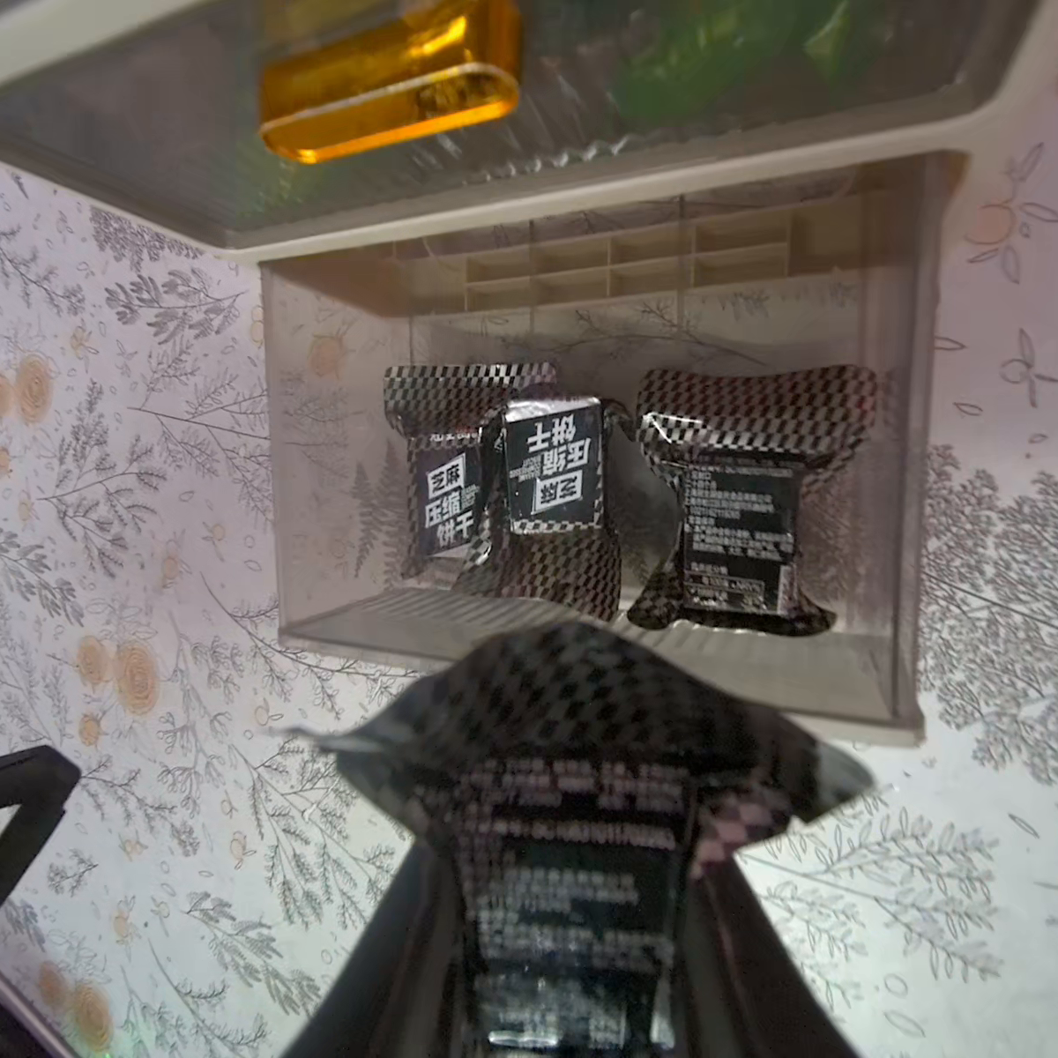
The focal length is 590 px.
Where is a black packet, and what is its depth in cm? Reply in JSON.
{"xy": [742, 443], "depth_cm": 18.2}
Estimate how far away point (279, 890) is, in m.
0.29
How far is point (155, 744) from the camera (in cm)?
32.9
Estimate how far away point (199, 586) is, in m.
0.31
